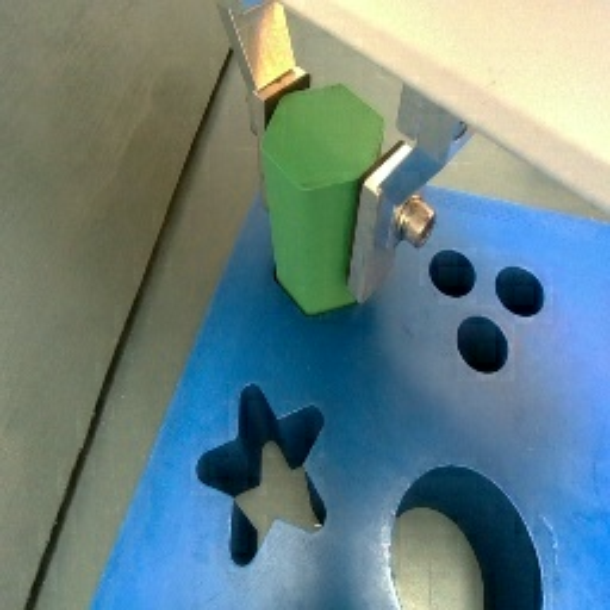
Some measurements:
Input: Report the depth value at the spot at pixel <241, 284>.
Output: about 158 millimetres
Input: How far is the board at <210, 394> located from the spot at pixel <53, 160>?
Output: about 141 millimetres
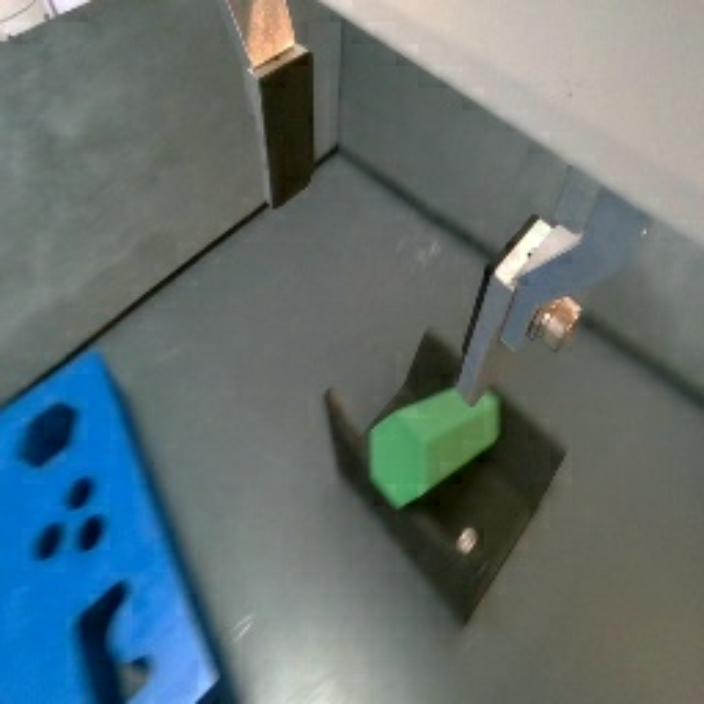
Input: Report the depth value at the spot at pixel <609, 136>.
Output: about 62 millimetres
Input: How far is the spot at pixel <50, 42> located from the dark fixture at <499, 518>?
Output: about 499 millimetres
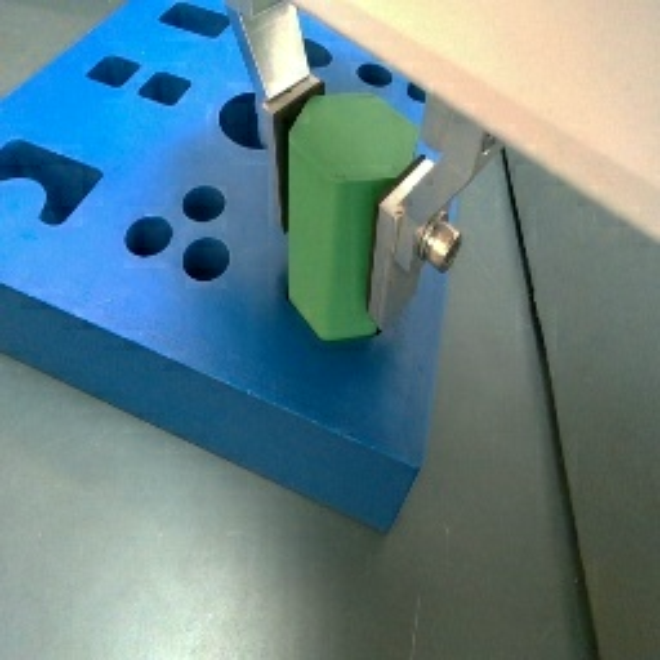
Input: Report the depth value at the board at <155, 336>.
Output: about 142 millimetres
Input: How far is the board at <155, 336> located from the spot at pixel <498, 488>?
Output: about 153 millimetres
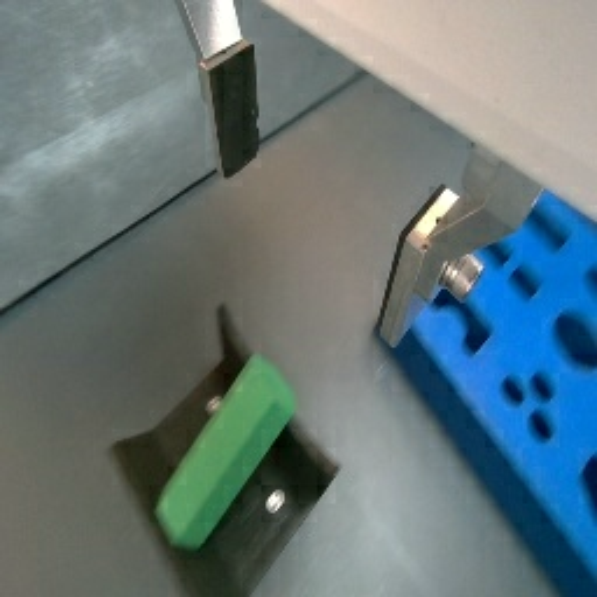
Input: Report the depth value at the spot at pixel <493, 257>.
Output: about 357 millimetres
Input: How far is the board at <525, 374> located from the spot at pixel <143, 89>?
Output: about 405 millimetres
